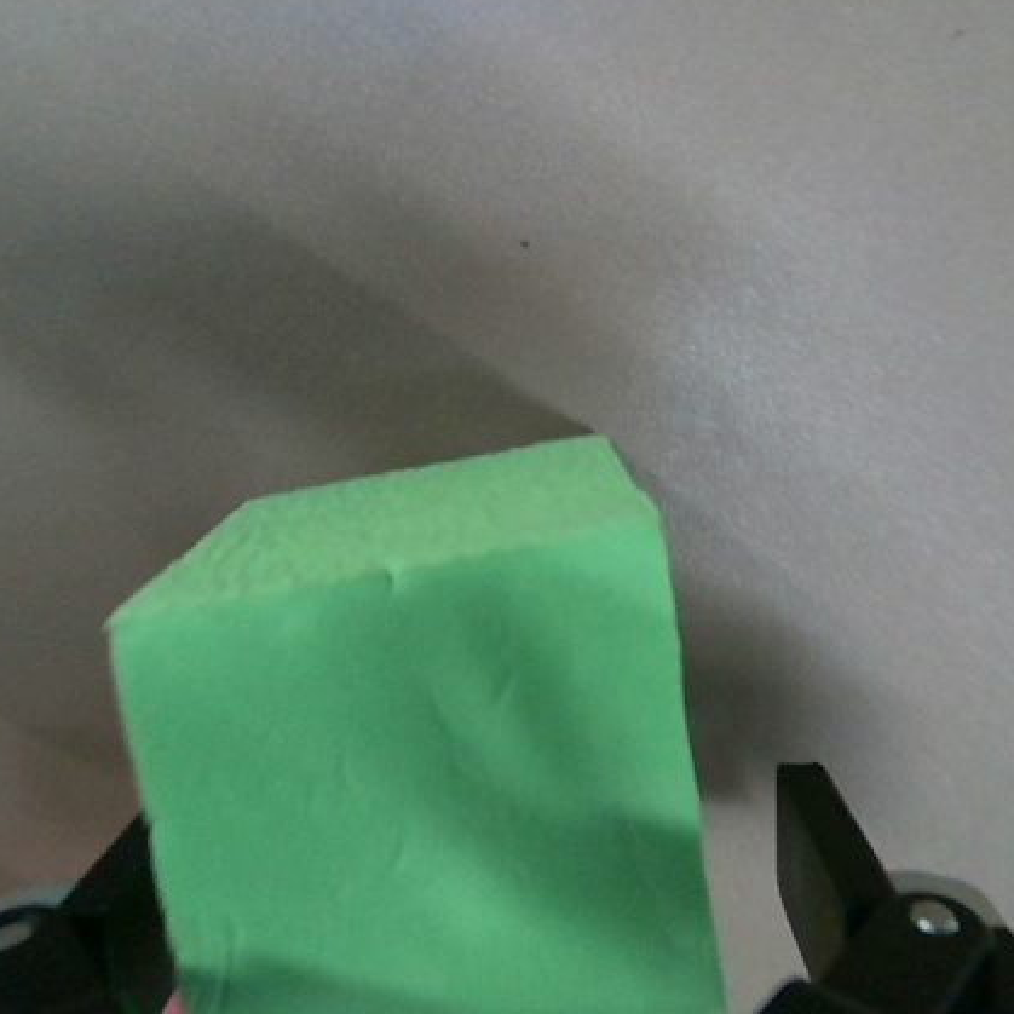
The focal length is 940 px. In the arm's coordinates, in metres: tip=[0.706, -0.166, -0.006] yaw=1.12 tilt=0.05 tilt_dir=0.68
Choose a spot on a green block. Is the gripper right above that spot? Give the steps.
Green block: pixel (415, 751)
Going straight down, the gripper lands at: (502, 778)
Offset right in the image ≈ -0.008 m
Offset up in the image ≈ 0.036 m
Image right, in the arm's axes = (cos(yaw), sin(yaw)) = (cos(1.12), sin(1.12)) = (0.436, 0.900)
Image up, in the arm's axes = (-sin(yaw), cos(yaw)) = (-0.900, 0.436)
Move = offset right · image right + offset up · image up = -0.008 · (0.436, 0.900) + 0.036 · (-0.900, 0.436) = (-0.036, 0.008) m
New position = tip + move = (0.706, -0.166) + (-0.036, 0.008) = (0.670, -0.158) m
Distance to move = √((-0.036)² + 0.008²) = 0.037 m
Lined up (within 0.02 m)? 0.037 ≥ 0.02, so no
